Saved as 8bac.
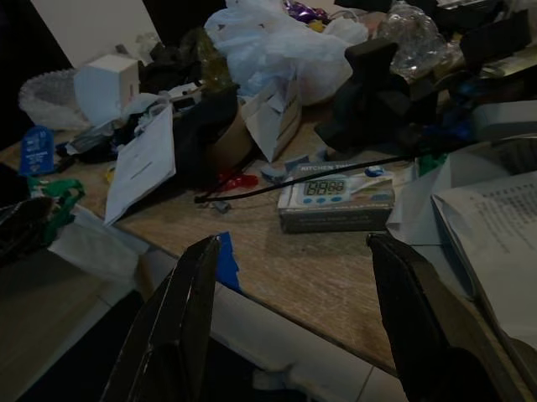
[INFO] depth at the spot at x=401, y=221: 0.20 meters
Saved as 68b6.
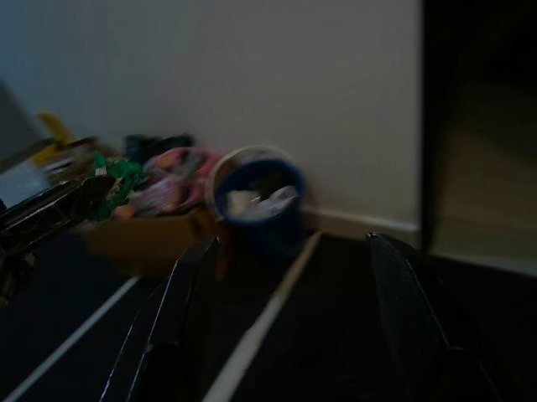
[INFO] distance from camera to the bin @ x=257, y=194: 1.08 meters
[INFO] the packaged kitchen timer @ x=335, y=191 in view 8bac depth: 0.24 meters
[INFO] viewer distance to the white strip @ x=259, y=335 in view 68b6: 0.93 meters
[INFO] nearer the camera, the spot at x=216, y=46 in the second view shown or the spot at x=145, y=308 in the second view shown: the spot at x=145, y=308 in the second view shown
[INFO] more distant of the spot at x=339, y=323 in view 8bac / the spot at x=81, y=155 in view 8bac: the spot at x=81, y=155 in view 8bac
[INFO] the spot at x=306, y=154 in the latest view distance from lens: 1.02 meters
